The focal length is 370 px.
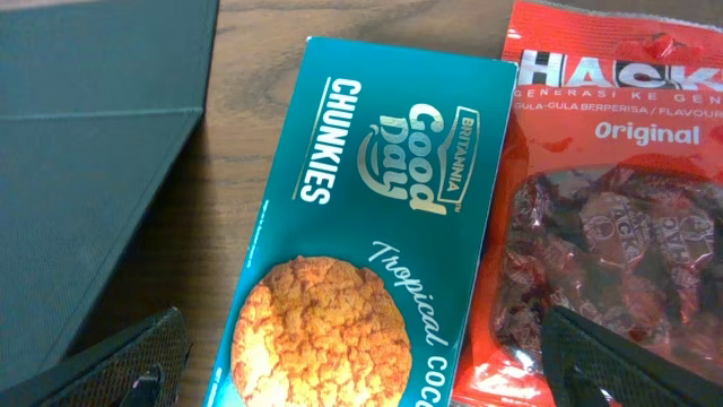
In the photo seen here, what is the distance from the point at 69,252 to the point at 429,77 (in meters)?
0.158

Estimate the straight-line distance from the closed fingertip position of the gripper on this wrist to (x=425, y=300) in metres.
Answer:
0.030

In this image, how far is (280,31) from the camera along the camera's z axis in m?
0.196

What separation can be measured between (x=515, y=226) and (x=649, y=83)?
7.6 cm

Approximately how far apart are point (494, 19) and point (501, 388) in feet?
0.522

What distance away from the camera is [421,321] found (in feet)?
0.377

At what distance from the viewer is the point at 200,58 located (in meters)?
0.203

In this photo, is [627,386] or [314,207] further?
[314,207]

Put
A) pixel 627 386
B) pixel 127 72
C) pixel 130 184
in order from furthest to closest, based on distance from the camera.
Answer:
pixel 127 72
pixel 130 184
pixel 627 386

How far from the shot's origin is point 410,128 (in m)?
0.128

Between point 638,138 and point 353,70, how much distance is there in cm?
10.4

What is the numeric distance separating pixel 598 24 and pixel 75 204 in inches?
9.61

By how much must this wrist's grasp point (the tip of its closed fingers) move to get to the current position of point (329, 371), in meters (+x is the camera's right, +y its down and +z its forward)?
(-0.009, 0.020, 0.023)

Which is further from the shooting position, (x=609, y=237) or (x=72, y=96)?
(x=72, y=96)

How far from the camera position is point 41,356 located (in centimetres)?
12.2

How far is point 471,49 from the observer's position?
17.3cm

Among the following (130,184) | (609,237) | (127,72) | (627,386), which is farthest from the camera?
(127,72)

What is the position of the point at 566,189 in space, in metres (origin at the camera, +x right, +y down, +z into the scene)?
(0.074, -0.004, 0.129)

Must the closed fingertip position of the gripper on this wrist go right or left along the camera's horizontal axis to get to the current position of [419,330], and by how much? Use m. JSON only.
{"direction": "right", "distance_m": 0.019}

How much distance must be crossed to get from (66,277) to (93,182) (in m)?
0.052

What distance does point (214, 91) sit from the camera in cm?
19.8

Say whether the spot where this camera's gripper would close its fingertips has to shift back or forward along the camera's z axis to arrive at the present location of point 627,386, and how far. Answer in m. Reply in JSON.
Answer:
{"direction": "back", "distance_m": 0.031}

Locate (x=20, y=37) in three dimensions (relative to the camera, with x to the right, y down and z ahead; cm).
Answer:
(-21.7, -10.5, 23.4)

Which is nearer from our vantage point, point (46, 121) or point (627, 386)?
point (627, 386)

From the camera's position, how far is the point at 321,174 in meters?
0.130

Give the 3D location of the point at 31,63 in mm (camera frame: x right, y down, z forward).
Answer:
(-205, -87, 228)

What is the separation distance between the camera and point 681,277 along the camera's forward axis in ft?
0.378
